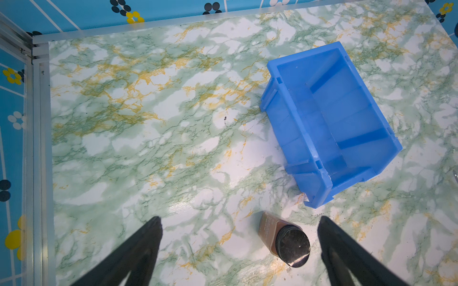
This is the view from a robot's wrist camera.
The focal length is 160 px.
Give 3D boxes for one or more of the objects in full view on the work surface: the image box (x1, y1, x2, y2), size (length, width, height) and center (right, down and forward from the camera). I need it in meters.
1. brown bottle with black cap: [258, 212, 310, 267]; [0.049, 0.043, 0.103]; [0.076, 0.132, 0.259] m
2. blue plastic bin: [260, 42, 402, 208]; [0.233, 0.160, 0.111]; [0.168, -0.030, 0.298] m

